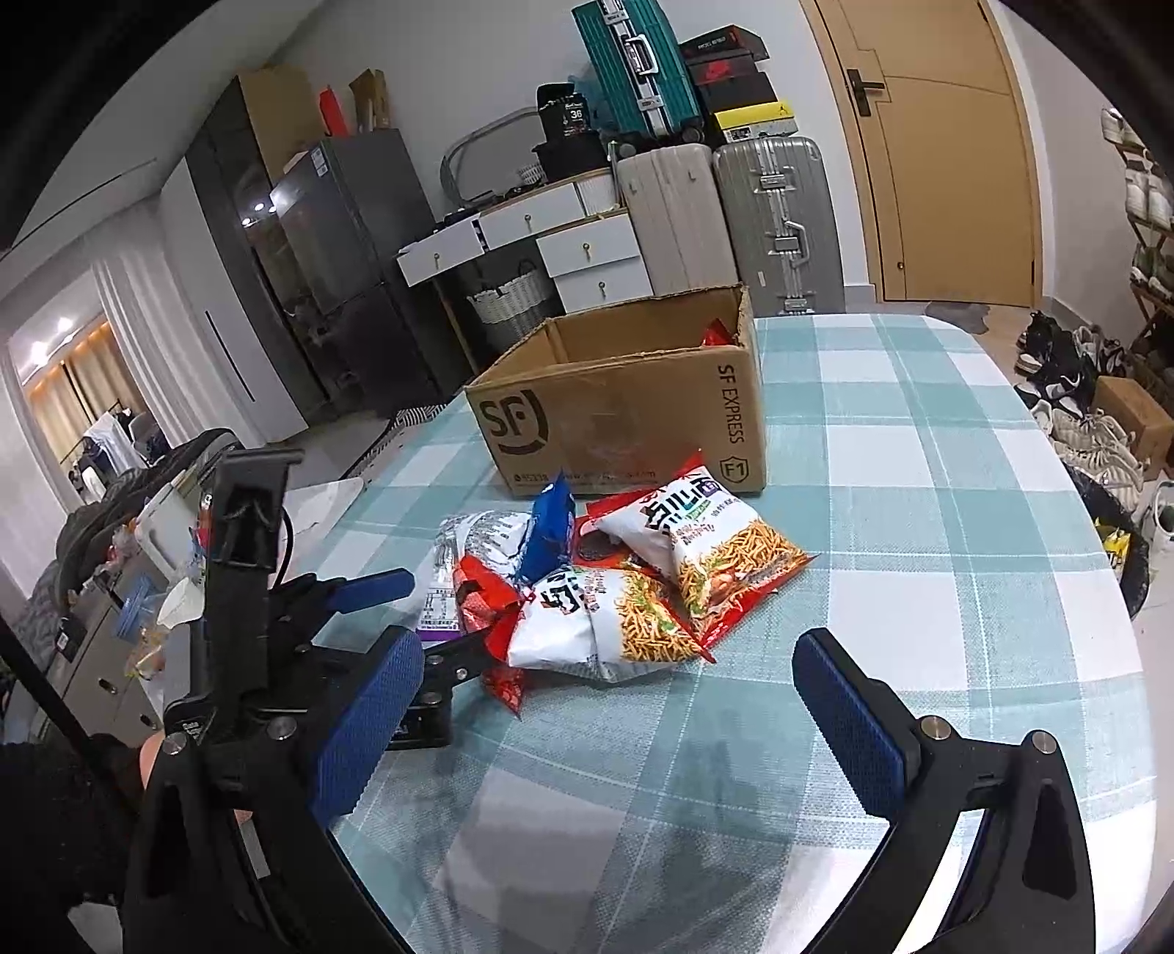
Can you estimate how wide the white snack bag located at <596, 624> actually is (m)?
0.057 metres

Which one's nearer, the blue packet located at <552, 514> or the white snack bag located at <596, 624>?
the white snack bag

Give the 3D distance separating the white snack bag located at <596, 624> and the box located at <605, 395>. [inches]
6.2 inches

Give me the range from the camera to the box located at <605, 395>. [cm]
29.7 centimetres

